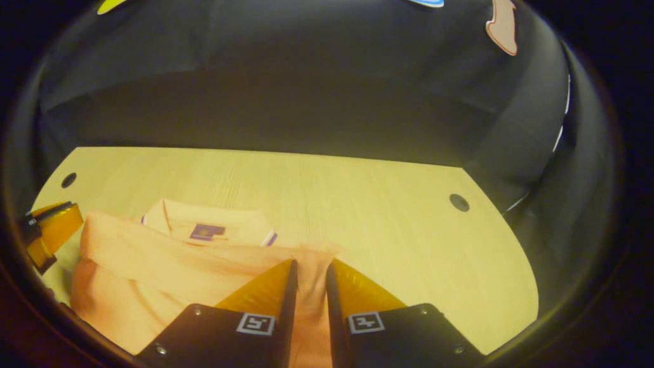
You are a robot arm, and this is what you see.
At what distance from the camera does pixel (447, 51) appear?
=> roughly 0.225 m
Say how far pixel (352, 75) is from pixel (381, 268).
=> roughly 0.297 m
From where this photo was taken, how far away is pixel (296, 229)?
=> roughly 0.236 m
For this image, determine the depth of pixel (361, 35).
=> roughly 0.208 m
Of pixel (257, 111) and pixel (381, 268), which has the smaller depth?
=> pixel (381, 268)
